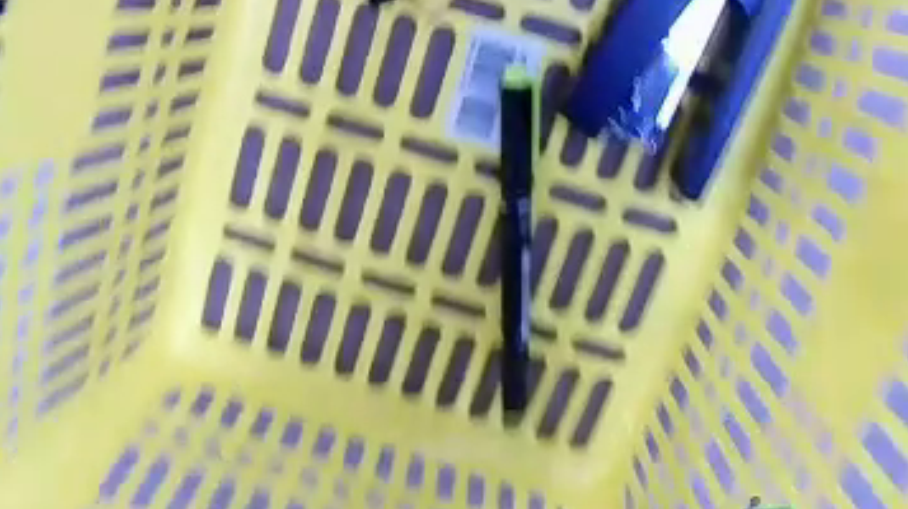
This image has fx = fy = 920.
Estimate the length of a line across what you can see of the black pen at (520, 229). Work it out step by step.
Real size: about 12.9 cm
Endpoints: (520, 67), (520, 413)
Size in pixels = 413 - 67 = 346 px
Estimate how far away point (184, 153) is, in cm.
31.8
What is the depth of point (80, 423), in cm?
29.6
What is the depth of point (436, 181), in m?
0.33
